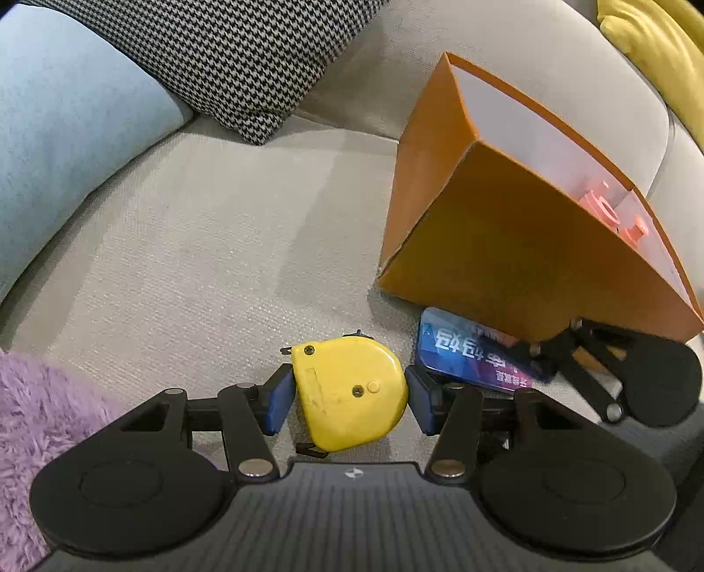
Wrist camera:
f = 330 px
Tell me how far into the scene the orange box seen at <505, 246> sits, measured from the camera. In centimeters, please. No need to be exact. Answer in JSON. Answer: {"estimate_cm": 15}
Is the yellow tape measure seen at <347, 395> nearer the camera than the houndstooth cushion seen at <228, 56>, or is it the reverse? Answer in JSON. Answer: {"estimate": "yellow tape measure"}
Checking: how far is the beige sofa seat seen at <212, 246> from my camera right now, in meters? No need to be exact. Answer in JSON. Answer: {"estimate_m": 0.19}
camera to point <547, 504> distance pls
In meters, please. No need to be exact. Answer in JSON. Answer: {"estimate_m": 0.04}
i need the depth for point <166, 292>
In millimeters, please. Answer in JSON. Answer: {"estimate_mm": 167}
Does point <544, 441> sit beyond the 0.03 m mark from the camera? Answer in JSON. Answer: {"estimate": true}
